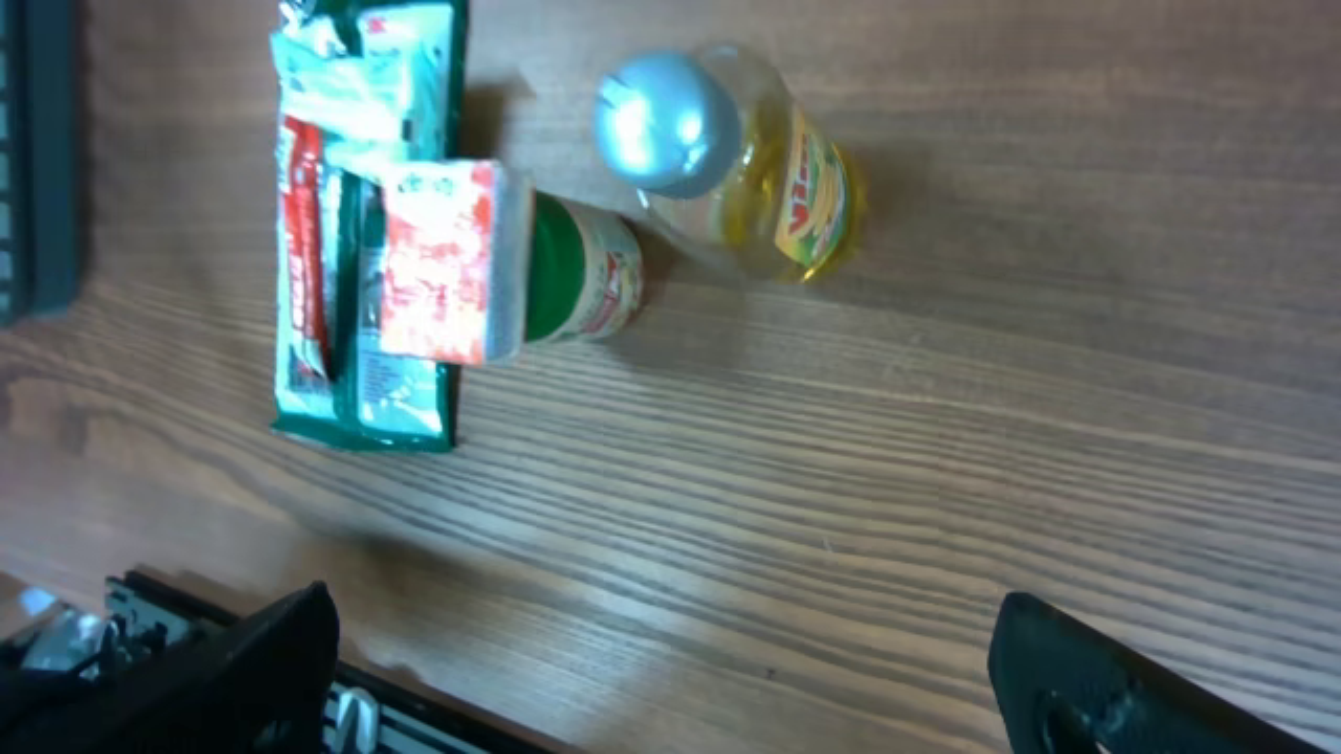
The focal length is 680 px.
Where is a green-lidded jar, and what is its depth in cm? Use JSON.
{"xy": [583, 285], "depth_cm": 28.1}
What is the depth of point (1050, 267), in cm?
26.4
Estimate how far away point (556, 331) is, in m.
0.288
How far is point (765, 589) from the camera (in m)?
0.323
